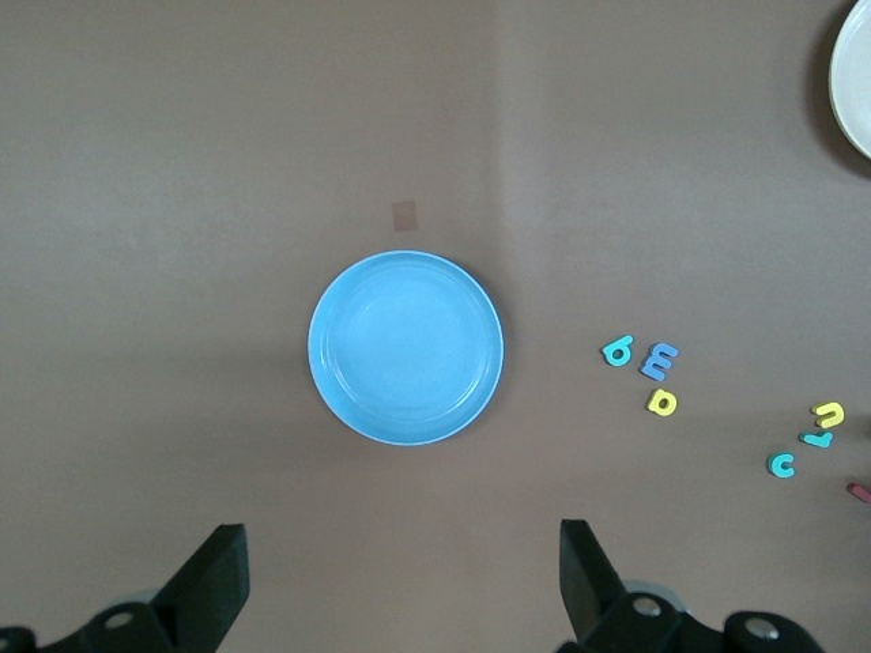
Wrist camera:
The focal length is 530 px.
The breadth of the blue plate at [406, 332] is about 19.6 centimetres.
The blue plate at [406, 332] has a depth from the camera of 54.7 centimetres.
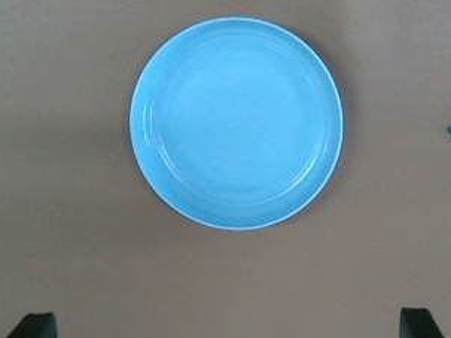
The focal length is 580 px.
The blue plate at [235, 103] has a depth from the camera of 54.9 centimetres.
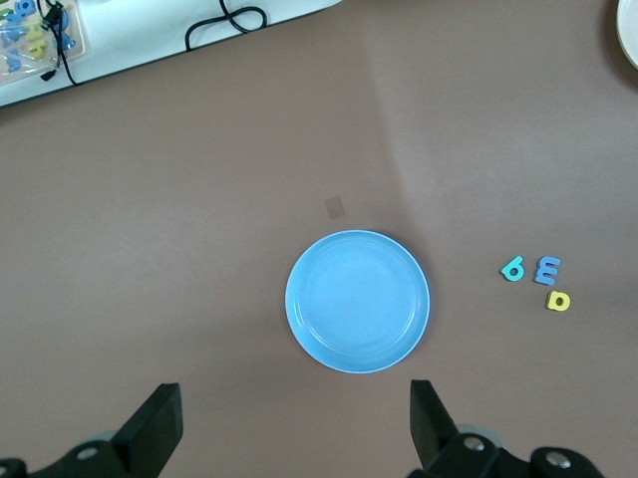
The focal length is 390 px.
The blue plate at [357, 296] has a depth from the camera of 54.8 centimetres.
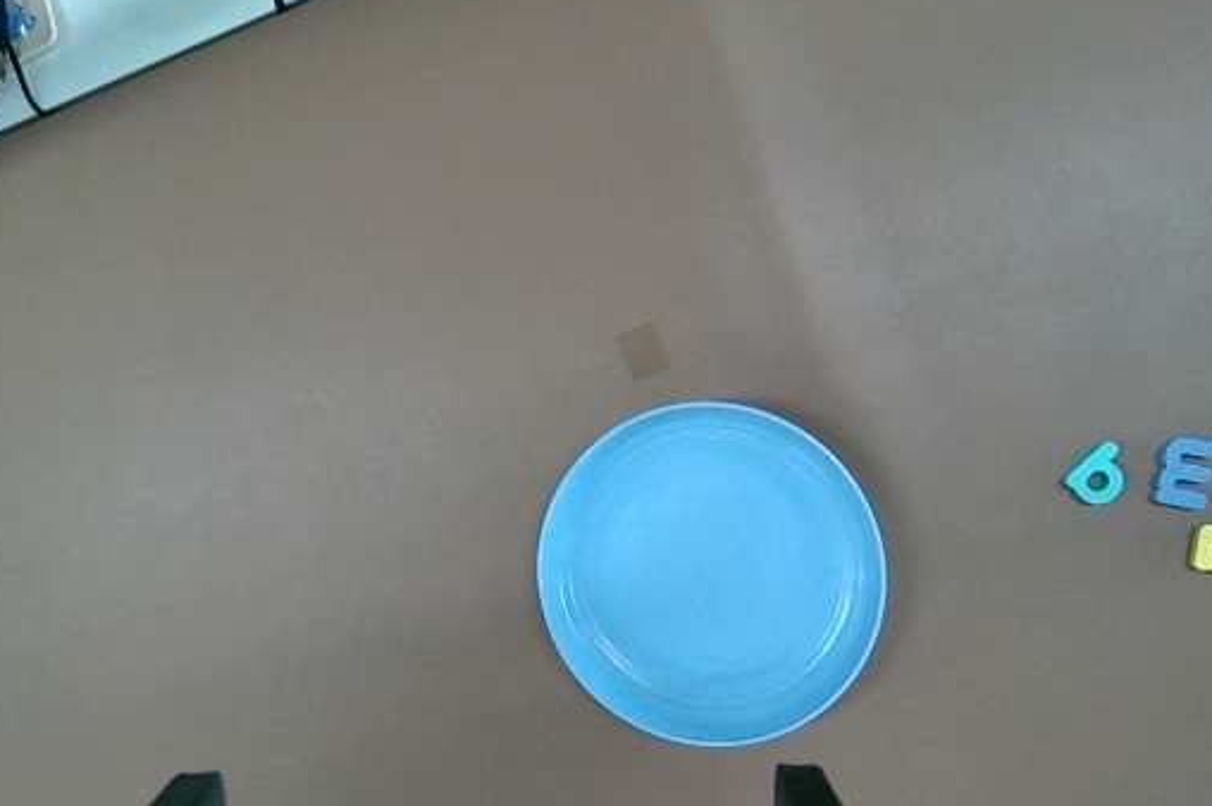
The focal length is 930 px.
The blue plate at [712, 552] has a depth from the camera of 54.4 centimetres.
